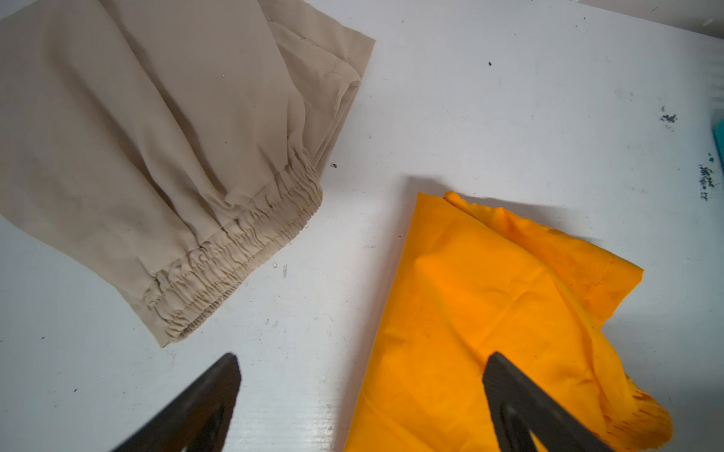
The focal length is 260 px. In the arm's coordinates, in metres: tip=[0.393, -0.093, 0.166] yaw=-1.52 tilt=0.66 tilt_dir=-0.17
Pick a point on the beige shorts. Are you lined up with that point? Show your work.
Beige shorts: at (174, 109)
Going straight down, the gripper lands at: (330, 306)
Gap right in the image ~ -0.122 m
Gap up in the image ~ 0.142 m
Image right, in the arm's axes = (cos(yaw), sin(yaw)) = (cos(-1.52), sin(-1.52)) = (0.051, -0.999)
Image up, in the arm's axes = (-sin(yaw), cos(yaw)) = (0.999, 0.051)
Move = gap right * image right + gap up * image up = -0.122 * (0.051, -0.999) + 0.142 * (0.999, 0.051) = (0.136, 0.129) m
New position = tip + move = (0.393, -0.093) + (0.136, 0.129) = (0.529, 0.036) m
Length of the move = sqrt(0.136**2 + 0.129**2) = 0.187 m
Lined up (within 0.02 m)? 0.187 >= 0.02, so no
